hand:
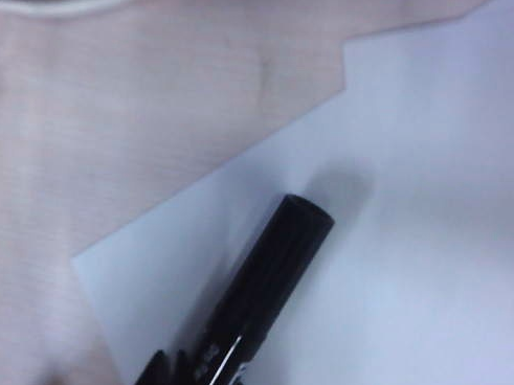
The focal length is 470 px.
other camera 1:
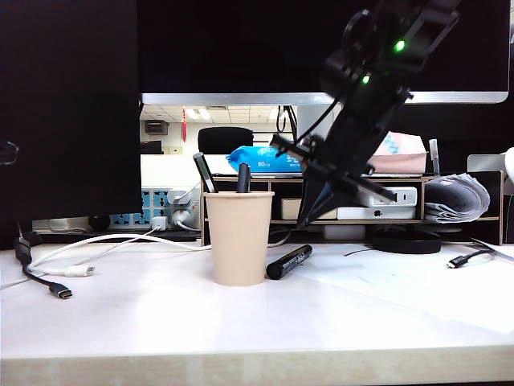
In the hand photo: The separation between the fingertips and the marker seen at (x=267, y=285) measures 1.5 inches.
